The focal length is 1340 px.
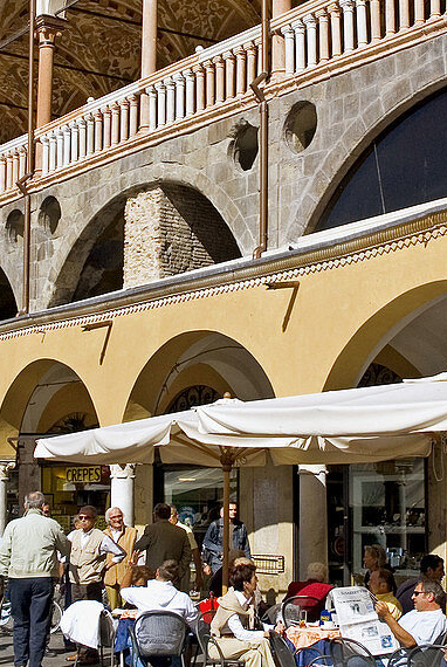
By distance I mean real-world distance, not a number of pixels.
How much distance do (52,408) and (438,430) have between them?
12119mm

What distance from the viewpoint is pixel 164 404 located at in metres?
15.6

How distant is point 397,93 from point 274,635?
237 inches

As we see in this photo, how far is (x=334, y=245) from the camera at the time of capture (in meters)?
11.6

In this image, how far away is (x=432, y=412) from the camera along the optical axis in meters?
8.16

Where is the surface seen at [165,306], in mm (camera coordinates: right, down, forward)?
(-607, -289, 14042)

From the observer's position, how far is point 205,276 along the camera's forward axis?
13.4 meters

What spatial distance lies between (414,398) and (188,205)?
819cm

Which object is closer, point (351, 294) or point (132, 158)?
point (351, 294)

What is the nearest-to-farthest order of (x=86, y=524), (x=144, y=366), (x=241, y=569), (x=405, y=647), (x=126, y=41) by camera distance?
(x=405, y=647), (x=241, y=569), (x=86, y=524), (x=144, y=366), (x=126, y=41)

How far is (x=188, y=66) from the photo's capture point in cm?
1577

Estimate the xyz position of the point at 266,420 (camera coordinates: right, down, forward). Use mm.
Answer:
(296, 601, 9386)

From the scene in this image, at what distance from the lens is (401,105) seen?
12547mm

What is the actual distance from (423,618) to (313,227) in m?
5.80

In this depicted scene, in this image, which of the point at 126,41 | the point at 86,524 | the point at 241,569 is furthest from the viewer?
the point at 126,41

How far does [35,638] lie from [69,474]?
934cm

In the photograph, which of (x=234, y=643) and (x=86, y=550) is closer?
(x=234, y=643)

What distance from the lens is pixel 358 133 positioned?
512 inches

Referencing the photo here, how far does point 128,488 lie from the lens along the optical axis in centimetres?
1459

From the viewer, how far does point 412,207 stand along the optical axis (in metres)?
12.2

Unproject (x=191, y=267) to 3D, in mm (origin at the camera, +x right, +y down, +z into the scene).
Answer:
(-393, -808, 16350)

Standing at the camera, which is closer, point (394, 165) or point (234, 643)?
point (234, 643)

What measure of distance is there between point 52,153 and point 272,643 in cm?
1111
